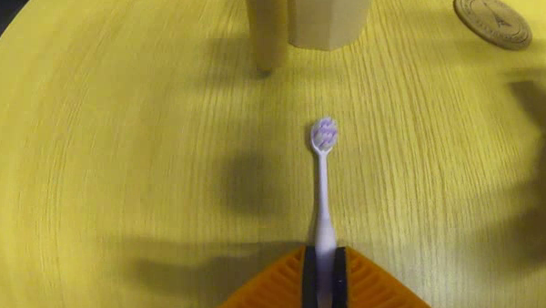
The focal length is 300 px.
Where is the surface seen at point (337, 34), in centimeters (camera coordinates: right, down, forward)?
(4.3, -9.5, 18.5)

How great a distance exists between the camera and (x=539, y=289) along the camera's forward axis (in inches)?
4.56

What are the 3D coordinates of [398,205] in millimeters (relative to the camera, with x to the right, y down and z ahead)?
(70, 35, 155)

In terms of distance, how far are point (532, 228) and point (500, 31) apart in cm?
20.5

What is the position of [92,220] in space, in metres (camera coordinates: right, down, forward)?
(-0.126, 0.054, 0.168)

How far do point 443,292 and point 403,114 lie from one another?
0.432 ft

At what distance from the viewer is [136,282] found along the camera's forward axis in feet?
0.500

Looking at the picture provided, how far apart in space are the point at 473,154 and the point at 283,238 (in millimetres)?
135

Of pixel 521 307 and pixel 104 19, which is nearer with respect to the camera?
pixel 521 307

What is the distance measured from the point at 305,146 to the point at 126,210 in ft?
0.410

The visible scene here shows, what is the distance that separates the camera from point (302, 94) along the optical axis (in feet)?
0.612

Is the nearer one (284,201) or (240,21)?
(284,201)

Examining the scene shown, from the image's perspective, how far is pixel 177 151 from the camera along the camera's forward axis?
0.180m

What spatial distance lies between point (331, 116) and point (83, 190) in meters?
0.184

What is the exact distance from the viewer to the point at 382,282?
0.346 ft

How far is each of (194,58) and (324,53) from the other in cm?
9.9

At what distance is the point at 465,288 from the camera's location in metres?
0.130

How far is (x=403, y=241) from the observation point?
0.147 m

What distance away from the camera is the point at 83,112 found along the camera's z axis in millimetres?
200

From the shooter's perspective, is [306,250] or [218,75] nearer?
[306,250]

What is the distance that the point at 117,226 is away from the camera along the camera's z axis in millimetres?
166
